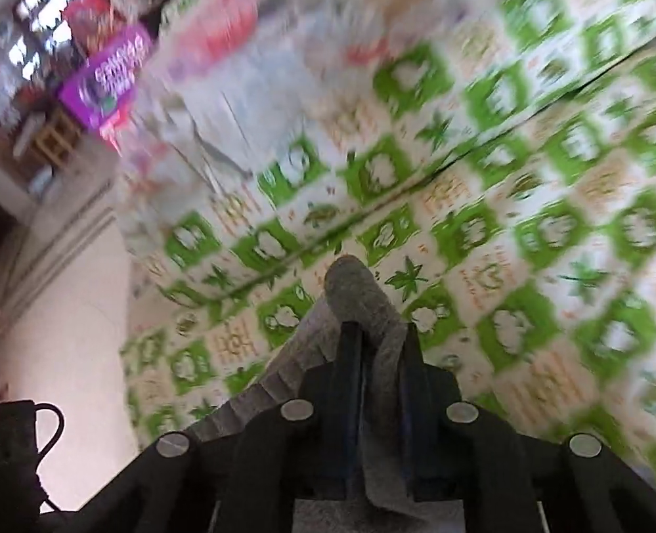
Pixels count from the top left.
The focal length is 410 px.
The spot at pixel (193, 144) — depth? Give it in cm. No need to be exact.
22
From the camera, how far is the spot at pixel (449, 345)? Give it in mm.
218
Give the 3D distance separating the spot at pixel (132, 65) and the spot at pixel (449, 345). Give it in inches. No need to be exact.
80
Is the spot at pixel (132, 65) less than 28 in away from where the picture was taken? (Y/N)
N
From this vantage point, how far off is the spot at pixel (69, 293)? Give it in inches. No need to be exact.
71
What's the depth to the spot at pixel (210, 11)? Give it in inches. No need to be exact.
8
